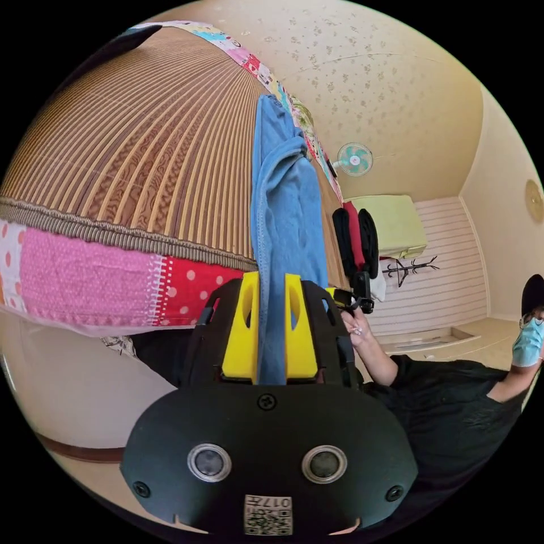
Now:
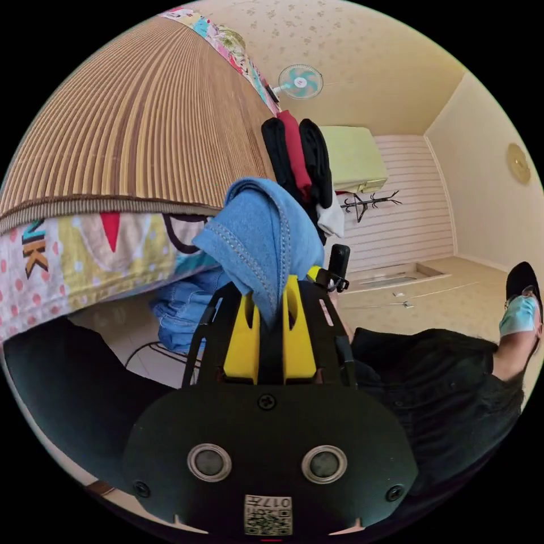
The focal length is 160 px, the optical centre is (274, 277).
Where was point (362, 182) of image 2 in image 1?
[404, 249]
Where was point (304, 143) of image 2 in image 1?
[361, 229]
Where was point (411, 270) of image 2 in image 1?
[445, 334]
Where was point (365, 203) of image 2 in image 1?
[406, 269]
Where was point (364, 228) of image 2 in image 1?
[403, 292]
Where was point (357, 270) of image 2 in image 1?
[395, 333]
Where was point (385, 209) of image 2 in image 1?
[423, 275]
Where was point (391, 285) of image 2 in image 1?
[424, 348]
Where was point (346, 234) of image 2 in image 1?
[387, 297]
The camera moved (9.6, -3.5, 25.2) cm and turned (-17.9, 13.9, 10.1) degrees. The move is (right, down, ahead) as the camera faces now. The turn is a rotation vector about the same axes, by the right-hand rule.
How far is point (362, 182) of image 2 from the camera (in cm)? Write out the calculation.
In image 1: (404, 249)
Lens distortion: too large to triangulate
Estimated depth: about 187.8 cm
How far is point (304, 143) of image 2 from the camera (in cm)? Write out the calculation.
In image 1: (361, 229)
Lens distortion: too large to triangulate
Estimated depth: about 46.4 cm
